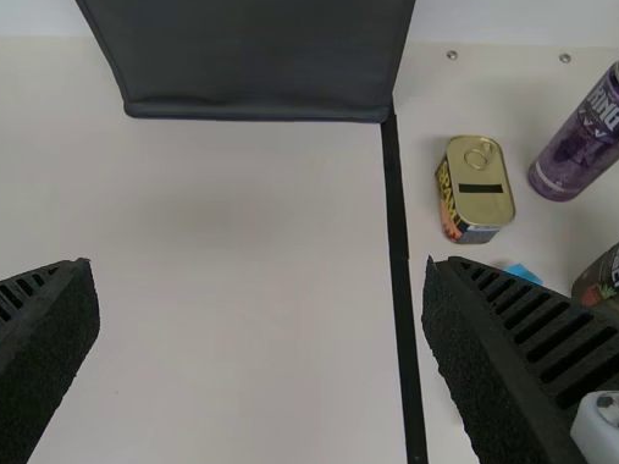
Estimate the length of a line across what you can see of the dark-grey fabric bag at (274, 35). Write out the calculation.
Real span ~ 29.2 cm
Endpoints: (94, 35), (405, 35)
Span in pixels = 405 - 94 = 311 px
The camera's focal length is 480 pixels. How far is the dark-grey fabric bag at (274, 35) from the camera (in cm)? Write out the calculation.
Depth = focal length * real span / span in pixels = 480 * 29.2 / 311 = 45.1 cm
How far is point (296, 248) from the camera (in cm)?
47.7
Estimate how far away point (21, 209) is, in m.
0.490
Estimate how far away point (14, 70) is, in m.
0.570
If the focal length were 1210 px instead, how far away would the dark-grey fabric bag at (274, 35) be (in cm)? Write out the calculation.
Depth = focal length * real span / span in pixels = 1210 * 29.2 / 311 = 113.6 cm
